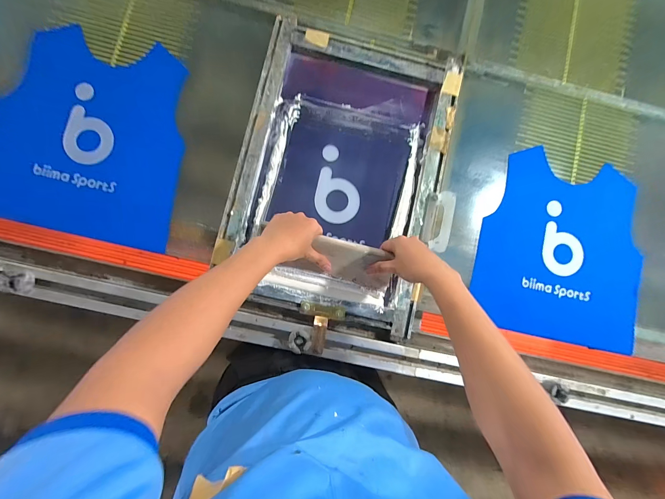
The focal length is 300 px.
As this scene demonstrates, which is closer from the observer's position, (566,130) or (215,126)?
(215,126)

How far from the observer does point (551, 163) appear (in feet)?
2.218

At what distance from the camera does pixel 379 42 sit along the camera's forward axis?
25.68 inches

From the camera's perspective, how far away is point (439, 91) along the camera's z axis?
0.631 m

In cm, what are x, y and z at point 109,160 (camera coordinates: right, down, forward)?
(-45.2, -18.1, 60.4)

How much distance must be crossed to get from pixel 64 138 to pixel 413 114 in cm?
70.9

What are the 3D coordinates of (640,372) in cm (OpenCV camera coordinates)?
(97.5, 38.9, 96.7)

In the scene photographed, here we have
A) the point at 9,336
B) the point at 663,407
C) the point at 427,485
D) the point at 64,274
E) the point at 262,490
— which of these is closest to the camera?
the point at 262,490

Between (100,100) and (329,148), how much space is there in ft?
1.538

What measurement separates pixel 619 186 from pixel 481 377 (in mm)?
629

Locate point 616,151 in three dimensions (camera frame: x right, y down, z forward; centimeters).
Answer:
(64.0, -22.1, 68.5)

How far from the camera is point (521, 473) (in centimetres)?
30.8

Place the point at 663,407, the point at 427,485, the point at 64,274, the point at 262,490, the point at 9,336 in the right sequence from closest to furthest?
the point at 262,490 < the point at 427,485 < the point at 64,274 < the point at 663,407 < the point at 9,336

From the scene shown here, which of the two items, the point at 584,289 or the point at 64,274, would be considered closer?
the point at 64,274

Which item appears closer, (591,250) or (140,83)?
(140,83)

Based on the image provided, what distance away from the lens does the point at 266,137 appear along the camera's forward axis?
60.8 cm

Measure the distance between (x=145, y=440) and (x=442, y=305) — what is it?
1.187ft

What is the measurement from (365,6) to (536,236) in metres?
0.630

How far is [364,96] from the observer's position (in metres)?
0.637

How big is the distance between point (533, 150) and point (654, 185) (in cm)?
29.9

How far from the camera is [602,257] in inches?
26.25

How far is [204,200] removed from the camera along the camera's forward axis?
59.7cm

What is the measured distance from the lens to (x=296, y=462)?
0.238 meters
